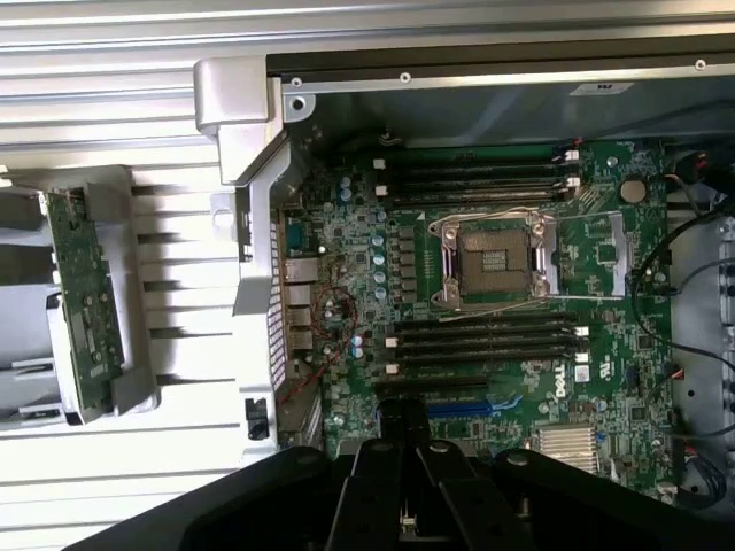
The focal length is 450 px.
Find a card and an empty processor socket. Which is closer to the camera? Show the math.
Card: pixel (84, 297), depth: about 31.4 cm
Empty processor socket: pixel (490, 254), depth: about 35.9 cm
Depths: 31.4 < 35.9
Closer to the camera: card
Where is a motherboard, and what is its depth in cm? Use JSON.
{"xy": [345, 230], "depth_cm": 35.9}
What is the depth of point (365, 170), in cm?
35.8
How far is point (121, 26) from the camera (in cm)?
36.6
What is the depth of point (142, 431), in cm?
38.1
